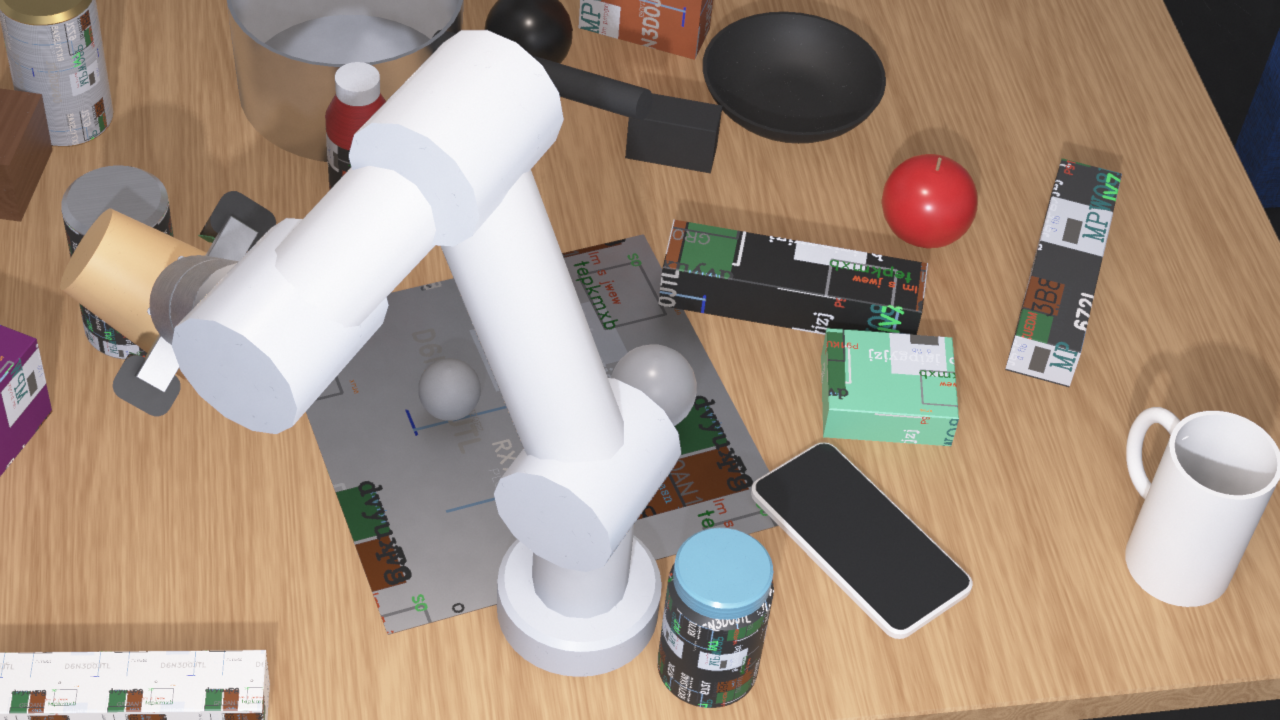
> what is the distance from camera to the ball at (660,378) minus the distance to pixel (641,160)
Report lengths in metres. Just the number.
-0.21
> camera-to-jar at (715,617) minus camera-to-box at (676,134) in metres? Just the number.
-0.35
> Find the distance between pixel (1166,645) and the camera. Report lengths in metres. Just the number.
1.33
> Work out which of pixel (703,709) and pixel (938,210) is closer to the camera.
pixel (703,709)
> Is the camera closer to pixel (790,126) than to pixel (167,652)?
No.
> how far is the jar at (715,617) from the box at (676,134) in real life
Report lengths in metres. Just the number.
0.47
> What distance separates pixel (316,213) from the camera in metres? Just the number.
1.07
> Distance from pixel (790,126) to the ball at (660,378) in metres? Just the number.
0.32
